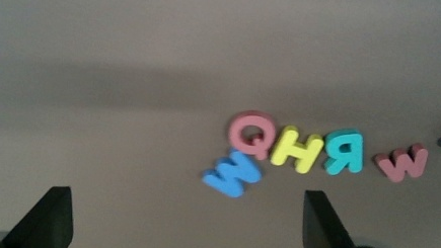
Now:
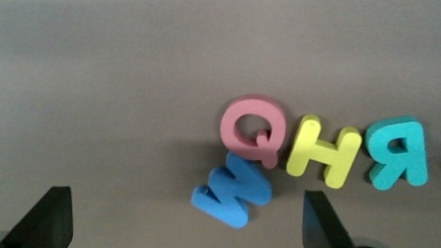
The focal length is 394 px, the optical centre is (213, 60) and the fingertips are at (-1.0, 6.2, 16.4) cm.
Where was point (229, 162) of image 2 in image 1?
[232, 155]
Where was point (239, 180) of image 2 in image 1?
[239, 167]
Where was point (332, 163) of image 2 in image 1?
[302, 157]
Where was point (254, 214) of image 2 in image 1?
[247, 188]
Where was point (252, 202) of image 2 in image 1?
[247, 181]
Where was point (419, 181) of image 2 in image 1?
[356, 170]
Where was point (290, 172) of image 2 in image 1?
[274, 162]
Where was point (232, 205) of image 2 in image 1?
[232, 183]
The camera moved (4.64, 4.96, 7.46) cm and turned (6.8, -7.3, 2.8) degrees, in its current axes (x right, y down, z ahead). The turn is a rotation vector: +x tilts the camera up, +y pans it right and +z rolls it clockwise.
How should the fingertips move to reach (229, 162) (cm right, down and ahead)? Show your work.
In image 1: (232, 155)
Lens distortion: small
Corrected for the turn = (232, 155) rotated by (-6.8, 7.3, -2.8) degrees = (291, 206)
Disparity in x = 291 − 229 = 62 px
Pixels from centre = 291 − 213 = 78 px
Depth = (focal length × move right − pixels from centre × move ahead) ÷ disparity = (394 × 4.64 − 78 × 7.46) ÷ 62 = (1828.16 − 581.88) ÷ 62 = 1246.28 ÷ 62 = 20.1 cm
Right of the camera = (x − centre x) × depth ÷ focal length = (229 − 213) × 20.1 ÷ 394 = 0.8 cm
Down from the camera = (y − centre y) × depth ÷ focal length = (162 − 60) × 20.1 ÷ 394 = 5.2 cm
From the fingertips = (right, down, depth) − fingertips = (0.8, 5.2, 20.1) − (-1.0, 6.2, 16.4) = (1.8, -1.0, 3.7) cm
Would closing now pinch that exact spot? no
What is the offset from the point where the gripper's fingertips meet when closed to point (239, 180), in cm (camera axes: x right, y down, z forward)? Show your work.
In image 1: (239, 167)
Lens distortion: small
Corrected for the turn = (239, 167) rotated by (-6.8, 7.3, -2.8) degrees = (299, 219)
Disparity in x = 299 − 239 = 60 px
Pixels from centre = 299 − 213 = 86 px
Depth = (focal length × move right − pixels from centre × move ahead) ÷ disparity = (394 × 4.64 − 86 × 7.46) ÷ 60 = (1828.16 − 641.56) ÷ 60 = 1186.6 ÷ 60 = 19.8 cm
Right of the camera = (x − centre x) × depth ÷ focal length = (239 − 213) × 19.8 ÷ 394 = 1.3 cm
Down from the camera = (y − centre y) × depth ÷ focal length = (180 − 60) × 19.8 ÷ 394 = 6.0 cm
From the fingertips = (right, down, depth) − fingertips = (1.3, 6.0, 19.8) − (-1.0, 6.2, 16.4) = (2.3, -0.2, 3.4) cm
Would closing now pinch that exact spot? no
